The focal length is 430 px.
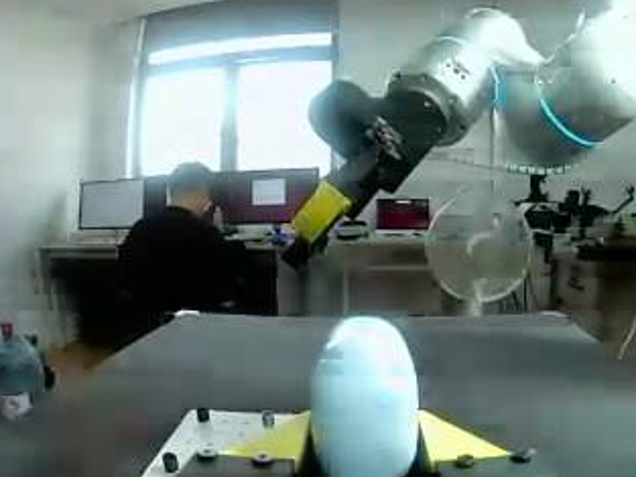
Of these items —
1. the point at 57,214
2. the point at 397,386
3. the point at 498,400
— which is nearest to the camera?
the point at 397,386

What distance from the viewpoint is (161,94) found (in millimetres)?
3051

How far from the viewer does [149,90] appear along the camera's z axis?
306.6 cm

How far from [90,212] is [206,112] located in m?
1.102

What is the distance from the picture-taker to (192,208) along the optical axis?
1.706 meters

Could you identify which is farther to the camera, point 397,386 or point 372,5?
point 372,5

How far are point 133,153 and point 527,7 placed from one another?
3.055 meters

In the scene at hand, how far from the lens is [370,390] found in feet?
0.295

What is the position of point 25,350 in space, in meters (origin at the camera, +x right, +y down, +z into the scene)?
(-1.344, 0.482, 1.564)

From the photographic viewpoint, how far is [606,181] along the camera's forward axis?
239.5 cm

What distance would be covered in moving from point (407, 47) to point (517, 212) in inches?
74.50

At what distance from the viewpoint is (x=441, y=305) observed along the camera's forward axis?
7.449 feet

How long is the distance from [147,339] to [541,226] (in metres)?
1.598

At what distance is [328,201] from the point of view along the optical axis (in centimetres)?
29.4

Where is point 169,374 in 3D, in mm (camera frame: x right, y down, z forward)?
(-180, 159, 472)

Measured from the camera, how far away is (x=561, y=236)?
1.653 m

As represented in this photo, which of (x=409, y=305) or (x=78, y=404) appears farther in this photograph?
(x=409, y=305)

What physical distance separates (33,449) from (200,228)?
1.404m

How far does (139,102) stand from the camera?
301.8cm

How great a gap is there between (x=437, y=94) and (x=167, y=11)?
10.774ft

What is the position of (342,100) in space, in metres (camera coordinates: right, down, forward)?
(0.019, -0.120, 0.357)

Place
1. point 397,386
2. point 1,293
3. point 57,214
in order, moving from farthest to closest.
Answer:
point 57,214
point 1,293
point 397,386

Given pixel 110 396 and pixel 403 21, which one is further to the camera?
pixel 403 21
